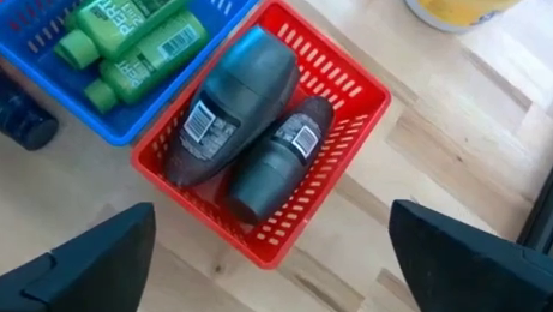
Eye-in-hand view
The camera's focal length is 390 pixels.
(1) Tell me how far into the scene the spot at (107, 256) sits, measured from the camera. I need it in inches. Reply in plain English.
Solution: Close to 2.9 in.
(2) Work out how much farther the spot at (410, 102) lies from the camera than the spot at (36, 89) does. I need it in inches. Reply in plain English.
Solution: Around 3.3 in, I think.
(3) Tell me if the spot at (258, 36) is farther away than the spot at (215, 287).
Solution: No
